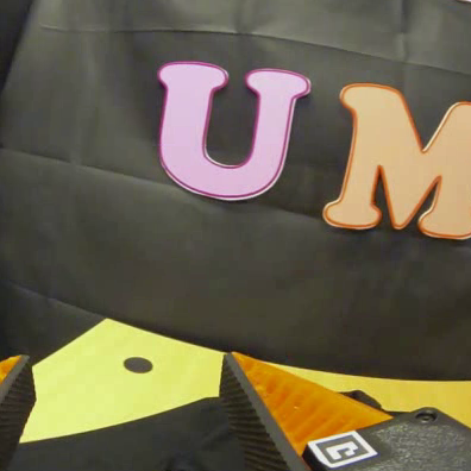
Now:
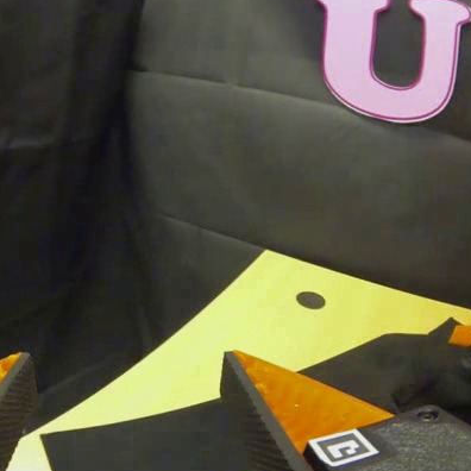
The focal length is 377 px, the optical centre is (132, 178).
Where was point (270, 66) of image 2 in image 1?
[112, 145]
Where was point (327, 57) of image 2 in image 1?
[164, 137]
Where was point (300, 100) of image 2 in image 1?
[137, 179]
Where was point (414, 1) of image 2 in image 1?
[251, 77]
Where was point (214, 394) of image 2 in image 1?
hidden
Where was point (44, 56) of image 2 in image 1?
out of view
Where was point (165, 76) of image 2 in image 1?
[18, 153]
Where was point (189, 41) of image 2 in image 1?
[39, 117]
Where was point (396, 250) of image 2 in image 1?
[232, 320]
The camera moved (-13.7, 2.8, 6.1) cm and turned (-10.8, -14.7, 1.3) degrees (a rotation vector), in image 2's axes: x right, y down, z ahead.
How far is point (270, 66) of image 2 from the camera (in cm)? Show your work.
Match in image 1: (112, 145)
Lens distortion: too large to triangulate
Depth ≈ 72.0 cm
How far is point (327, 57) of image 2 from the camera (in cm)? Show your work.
Match in image 1: (164, 137)
Lens distortion: too large to triangulate
Depth ≈ 64.3 cm
